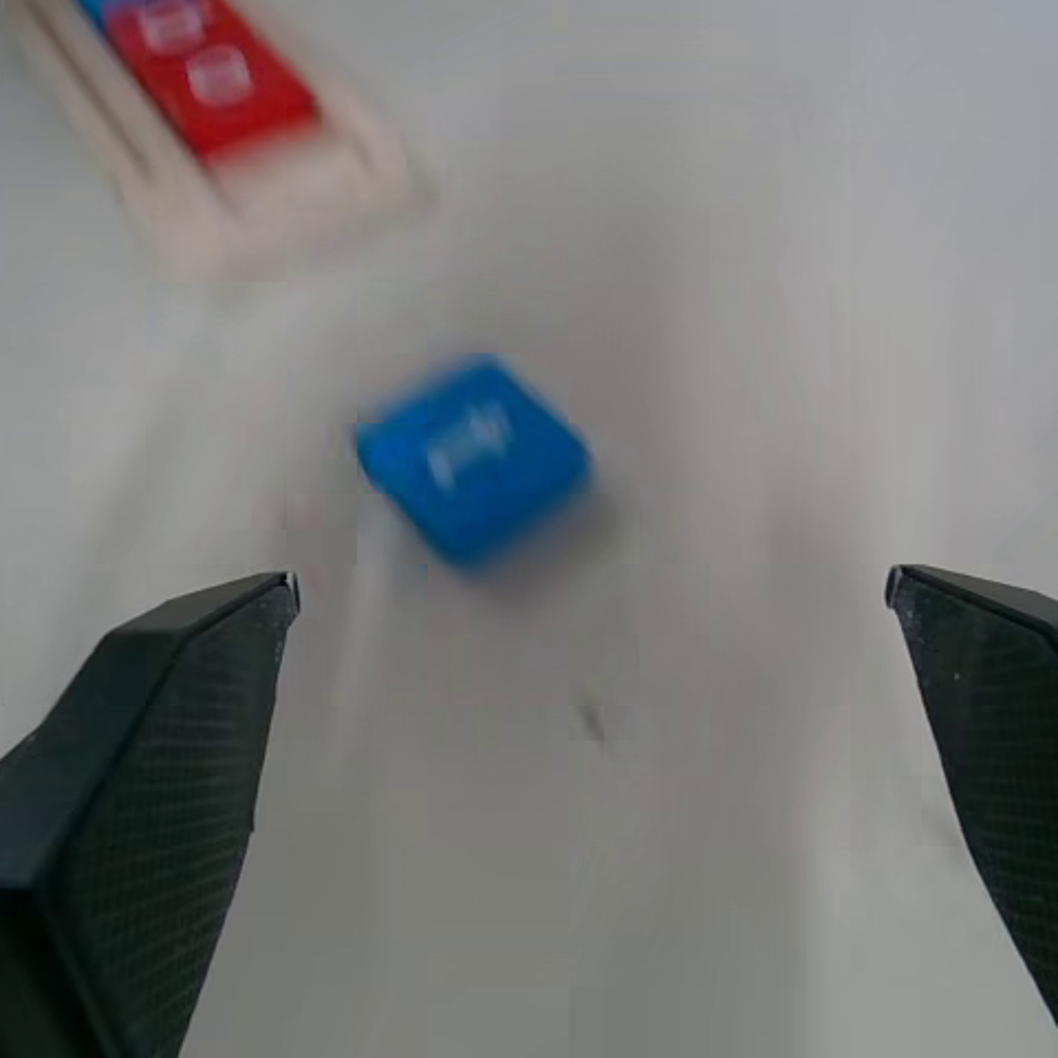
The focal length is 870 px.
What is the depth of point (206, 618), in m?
0.080
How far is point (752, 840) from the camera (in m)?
0.137
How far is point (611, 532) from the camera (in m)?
0.172
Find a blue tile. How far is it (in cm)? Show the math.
Location: (468, 452)
Endpoints: (404, 510), (540, 402)
Size in pixels = sqrt((540 - 404)^2 + (510 - 402)^2) = 174 px
Physical size ≈ 3.3 cm
Depth = focal length * physical size / size in pixels = 870 * 3.3 / 174 = 16.5 cm
